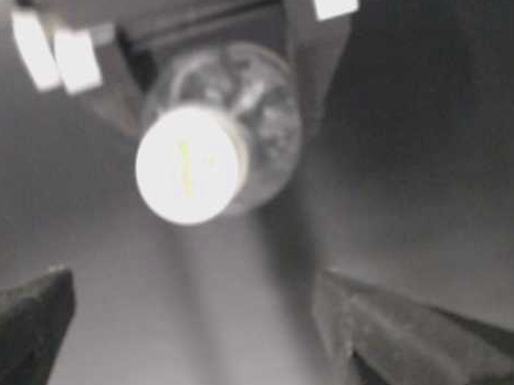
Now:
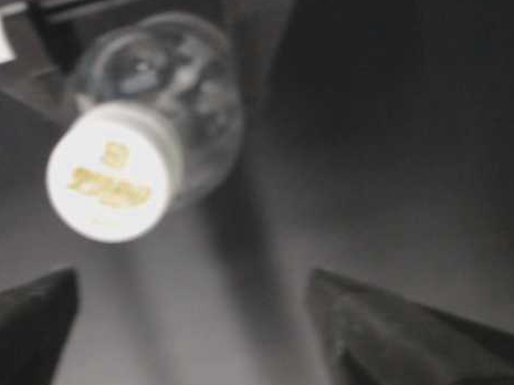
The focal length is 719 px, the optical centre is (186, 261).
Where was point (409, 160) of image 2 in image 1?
[454, 192]
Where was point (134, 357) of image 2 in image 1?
[188, 365]
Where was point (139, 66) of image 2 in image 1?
[208, 92]
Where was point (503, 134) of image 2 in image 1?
out of view
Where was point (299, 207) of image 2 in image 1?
[348, 231]
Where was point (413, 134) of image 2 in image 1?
[459, 168]
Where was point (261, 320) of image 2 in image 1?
[309, 336]
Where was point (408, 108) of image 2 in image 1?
[454, 144]
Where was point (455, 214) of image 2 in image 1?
[497, 244]
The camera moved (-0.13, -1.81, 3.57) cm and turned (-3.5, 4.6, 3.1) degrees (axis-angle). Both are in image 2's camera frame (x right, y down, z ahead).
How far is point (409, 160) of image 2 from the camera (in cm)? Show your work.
In image 1: (454, 192)
Lens distortion: small
With the camera's turn undone = (454, 192) rotated by (3.5, -4.6, -3.1) degrees = (387, 137)
Shift in y = 137 − 160 = -23 px
Pixels from centre = 137 − 261 = -124 px
Depth = (focal length × move down − pixels from centre × move ahead) ÷ shift = (719 × (-1.81) − (-124) × 3.57) ÷ (-23) = (-1301.39 − (-442.68)) ÷ (-23) = -858.71 ÷ (-23) = 37.3 cm
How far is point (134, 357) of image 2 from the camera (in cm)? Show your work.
In image 1: (188, 365)
Lens distortion: small
With the camera's turn undone = (188, 365) rotated by (3.5, -4.6, -3.1) degrees = (135, 322)
Shift in y = 322 − 357 = -35 px
Pixels from centre = 322 − 261 = 61 px
Depth = (focal length × move down − pixels from centre × move ahead) ÷ shift = (719 × (-1.81) − 61 × 3.57) ÷ (-35) = (-1301.39 − 217.77) ÷ (-35) = -1519.16 ÷ (-35) = 43.4 cm
